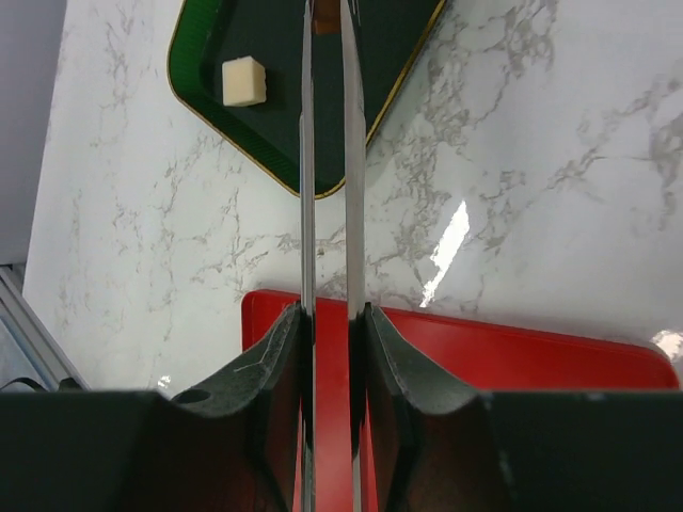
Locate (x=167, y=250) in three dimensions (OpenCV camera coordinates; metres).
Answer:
(-0.148, -0.006, 0.358)

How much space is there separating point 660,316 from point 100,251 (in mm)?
451

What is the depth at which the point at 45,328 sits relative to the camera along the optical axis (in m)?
0.509

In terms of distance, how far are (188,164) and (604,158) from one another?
284mm

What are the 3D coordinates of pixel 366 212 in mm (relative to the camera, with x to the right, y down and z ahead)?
(16, -26, 249)

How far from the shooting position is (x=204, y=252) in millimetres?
332

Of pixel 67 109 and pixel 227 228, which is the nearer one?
pixel 227 228

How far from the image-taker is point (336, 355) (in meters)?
0.267

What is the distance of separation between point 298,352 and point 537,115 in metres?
0.161

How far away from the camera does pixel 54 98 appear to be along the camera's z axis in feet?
1.452

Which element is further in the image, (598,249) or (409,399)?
(598,249)

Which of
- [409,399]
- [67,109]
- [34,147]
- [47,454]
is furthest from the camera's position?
[34,147]

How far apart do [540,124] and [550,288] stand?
0.255ft

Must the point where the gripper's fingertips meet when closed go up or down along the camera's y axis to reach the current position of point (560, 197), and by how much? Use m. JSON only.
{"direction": "up", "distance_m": 0.048}

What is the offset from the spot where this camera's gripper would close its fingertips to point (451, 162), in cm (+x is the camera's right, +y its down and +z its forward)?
(6.1, -7.0, 7.0)

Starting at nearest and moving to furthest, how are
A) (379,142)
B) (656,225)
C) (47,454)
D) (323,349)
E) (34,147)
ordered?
(47,454) → (656,225) → (379,142) → (323,349) → (34,147)

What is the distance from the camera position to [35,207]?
1.607 ft

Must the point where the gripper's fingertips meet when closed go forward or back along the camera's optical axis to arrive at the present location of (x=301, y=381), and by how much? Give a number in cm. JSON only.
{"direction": "back", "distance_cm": 2.9}

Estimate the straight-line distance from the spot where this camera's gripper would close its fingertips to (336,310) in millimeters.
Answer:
114

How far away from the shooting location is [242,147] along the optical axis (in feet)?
0.877

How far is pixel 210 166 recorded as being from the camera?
1.048 ft

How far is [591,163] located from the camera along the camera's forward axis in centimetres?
18.4

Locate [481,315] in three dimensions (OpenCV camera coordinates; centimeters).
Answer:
(7.4, 3.0, 21.7)

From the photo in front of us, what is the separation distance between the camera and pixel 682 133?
0.167 m

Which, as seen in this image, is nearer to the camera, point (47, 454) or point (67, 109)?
point (47, 454)

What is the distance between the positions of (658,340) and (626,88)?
0.109m

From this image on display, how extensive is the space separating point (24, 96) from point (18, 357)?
0.327 meters
